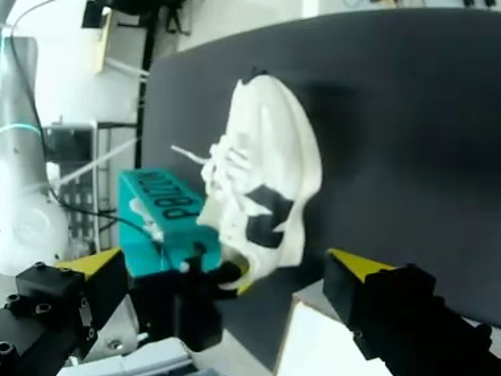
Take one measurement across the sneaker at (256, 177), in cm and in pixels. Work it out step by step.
True span: about 13.8 cm
Opposite edges: (206, 197), (318, 154)
Apparent span = sqrt((318 - 206)^2 + (197 - 154)^2) = 120 px
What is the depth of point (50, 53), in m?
2.52
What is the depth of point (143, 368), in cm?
218.4
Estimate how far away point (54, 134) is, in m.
2.40
